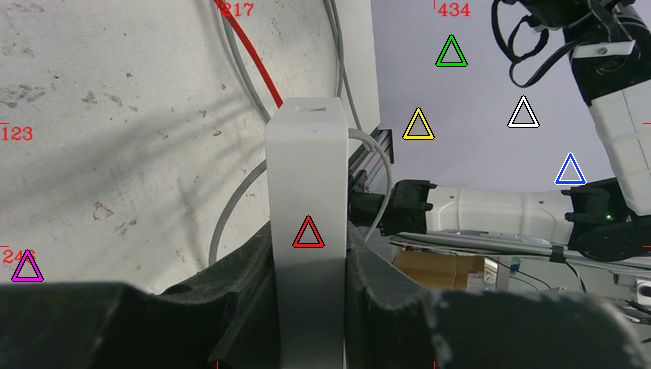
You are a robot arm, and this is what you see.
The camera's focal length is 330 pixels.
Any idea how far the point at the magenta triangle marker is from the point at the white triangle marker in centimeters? 80.5
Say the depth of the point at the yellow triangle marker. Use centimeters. 79.8
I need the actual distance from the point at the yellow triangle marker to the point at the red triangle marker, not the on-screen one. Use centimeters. 75.6
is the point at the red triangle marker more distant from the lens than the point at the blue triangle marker no
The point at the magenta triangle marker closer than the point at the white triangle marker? yes
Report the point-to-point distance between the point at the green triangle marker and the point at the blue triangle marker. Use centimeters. 36.8
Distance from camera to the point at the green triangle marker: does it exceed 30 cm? yes
